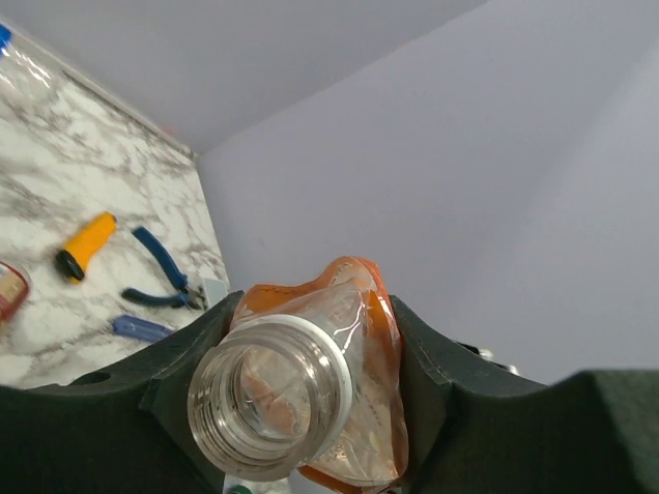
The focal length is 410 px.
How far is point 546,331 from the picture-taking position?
2.092 feet

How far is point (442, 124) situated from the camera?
0.756 metres

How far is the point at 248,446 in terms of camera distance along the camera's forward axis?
9.1 cm

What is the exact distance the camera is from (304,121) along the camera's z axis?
853 millimetres

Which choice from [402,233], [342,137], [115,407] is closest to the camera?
[115,407]

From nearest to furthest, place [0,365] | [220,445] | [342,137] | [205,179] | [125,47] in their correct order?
[220,445] < [0,365] < [125,47] < [342,137] < [205,179]

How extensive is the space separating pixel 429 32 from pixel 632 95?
1.229 feet

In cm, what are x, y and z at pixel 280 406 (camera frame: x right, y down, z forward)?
(-1.1, 3.7, 9.3)

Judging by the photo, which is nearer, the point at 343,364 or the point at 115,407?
the point at 115,407

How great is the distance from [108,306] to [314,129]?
1.748 feet

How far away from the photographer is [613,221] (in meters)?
0.632

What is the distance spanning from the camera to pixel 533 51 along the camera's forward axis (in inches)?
28.35

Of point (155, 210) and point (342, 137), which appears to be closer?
point (155, 210)

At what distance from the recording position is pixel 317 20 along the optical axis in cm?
69.2

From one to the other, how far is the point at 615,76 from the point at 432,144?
0.312 meters

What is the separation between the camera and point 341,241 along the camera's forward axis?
30.60 inches

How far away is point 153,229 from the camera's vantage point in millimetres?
628

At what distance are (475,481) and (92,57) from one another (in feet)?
2.442

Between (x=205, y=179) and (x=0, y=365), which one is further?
(x=205, y=179)

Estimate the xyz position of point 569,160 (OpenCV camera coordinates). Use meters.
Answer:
(0.400, -0.145, 0.669)

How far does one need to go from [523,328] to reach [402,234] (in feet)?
0.840

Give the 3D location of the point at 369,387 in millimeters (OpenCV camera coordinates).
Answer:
(11, 39, 111)

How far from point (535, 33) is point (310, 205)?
0.515 metres
